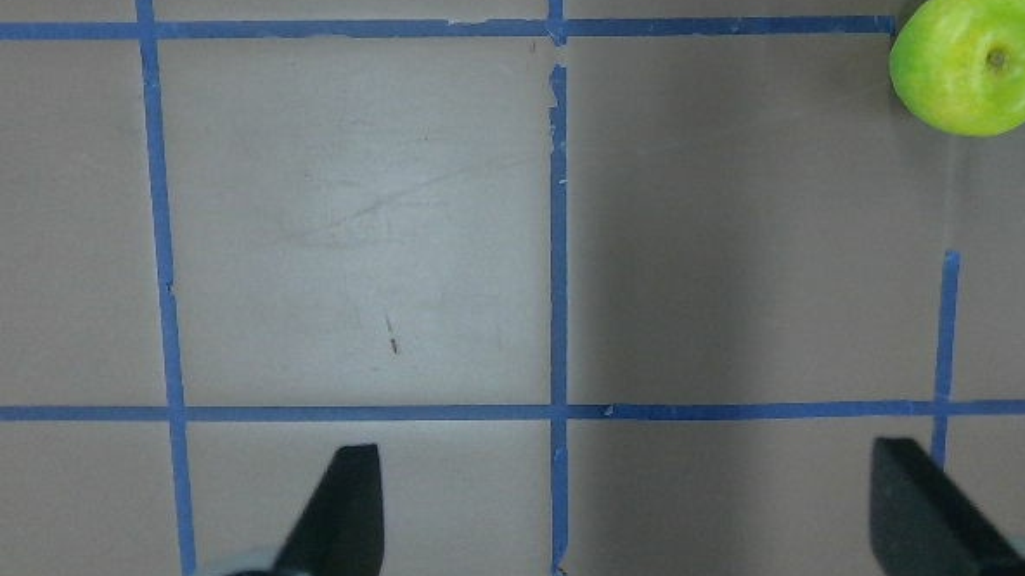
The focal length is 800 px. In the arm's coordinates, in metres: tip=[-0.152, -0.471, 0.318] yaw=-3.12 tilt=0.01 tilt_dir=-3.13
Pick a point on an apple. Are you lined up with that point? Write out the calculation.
Apple: pixel (979, 56)
Going straight down, the gripper lands at: (579, 205)
Gap right in the picture ≈ 0.200 m
Gap up in the picture ≈ 0.084 m
Picture right, in the arm's axes = (cos(yaw), sin(yaw)) = (cos(-3.12), sin(-3.12)) = (-1.000, -0.022)
Picture up, in the arm's axes = (-sin(yaw), cos(yaw)) = (0.022, -1.000)
Move = gap right × picture right + gap up × picture up = 0.200 × (-1.000, -0.022) + 0.084 × (0.022, -1.000) = (-0.198, -0.088) m
Goal = tip + move = (-0.152, -0.471) + (-0.198, -0.088) = (-0.350, -0.559) m
Distance to move = √((-0.198)² + (-0.088)²) = 0.217 m
Lined up (within 0.02 m)? 0.217 ≥ 0.02, so no
